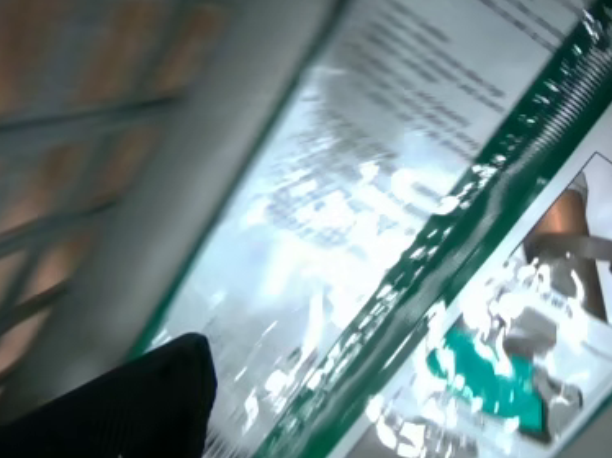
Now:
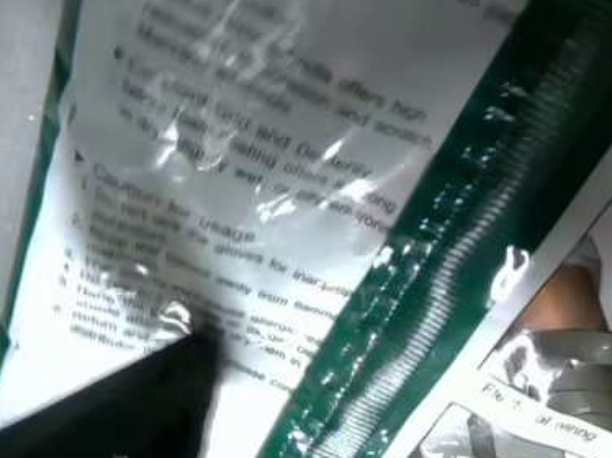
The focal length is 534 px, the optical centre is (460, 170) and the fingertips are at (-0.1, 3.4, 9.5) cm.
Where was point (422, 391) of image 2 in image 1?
[474, 268]
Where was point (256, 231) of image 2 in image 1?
[400, 152]
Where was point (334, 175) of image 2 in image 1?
[450, 123]
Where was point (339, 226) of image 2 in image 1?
[446, 154]
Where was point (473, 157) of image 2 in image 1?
[524, 120]
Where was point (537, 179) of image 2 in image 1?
[557, 136]
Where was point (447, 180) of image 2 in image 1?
[509, 132]
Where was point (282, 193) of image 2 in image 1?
[420, 130]
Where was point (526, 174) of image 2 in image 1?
[552, 133]
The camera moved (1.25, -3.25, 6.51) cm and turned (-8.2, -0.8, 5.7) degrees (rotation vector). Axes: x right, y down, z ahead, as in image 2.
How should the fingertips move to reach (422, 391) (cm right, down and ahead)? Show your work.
Match in image 1: (474, 268)
Lens distortion: small
Corrected for the turn = (474, 268) rotated by (8.2, 0.8, -5.7) degrees = (487, 188)
Parallax in y = 188 - 391 = -203 px
Pixels from centre = 188 - 170 = 18 px
Depth = (focal length * move down - pixels from centre * move ahead) / parallax = (534 * (-3.25) - 18 * 6.51) / (-203) = (-1735.5 - 117.18) / (-203) = -1852.68 / (-203) = 9.1 cm
Right of the camera = (x - centre x) * depth / focal length = (422 - 460) * 9.1 / 534 = -0.6 cm
Down from the camera = (y - centre y) * depth / focal length = (391 - 170) * 9.1 / 534 = 3.8 cm
Offset = (right, down, depth) - fingertips = (-0.6, 3.8, 9.1) - (-0.1, 3.4, 9.5) = (-0.5, 0.4, -0.4) cm
Would closing now pinch that exact spot? yes
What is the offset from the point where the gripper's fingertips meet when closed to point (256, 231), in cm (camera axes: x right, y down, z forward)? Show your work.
Match in image 1: (400, 152)
Lens distortion: small
Corrected for the turn = (400, 152) rotated by (8.2, 0.8, -5.7) degrees = (401, 81)
Parallax in y = 81 - 231 = -150 px
Pixels from centre = 81 - 170 = -89 px
Depth = (focal length * move down - pixels from centre * move ahead) / parallax = (534 * (-3.25) - (-89) * 6.51) / (-150) = (-1735.5 - (-579.39)) / (-150) = -1156.11 / (-150) = 7.7 cm
Right of the camera = (x - centre x) * depth / focal length = (256 - 460) * 7.7 / 534 = -2.9 cm
Down from the camera = (y - centre y) * depth / focal length = (231 - 170) * 7.7 / 534 = 0.9 cm
Offset = (right, down, depth) - fingertips = (-2.9, 0.9, 7.7) - (-0.1, 3.4, 9.5) = (-2.8, -2.5, -1.8) cm
Would closing now pinch that exact spot? no
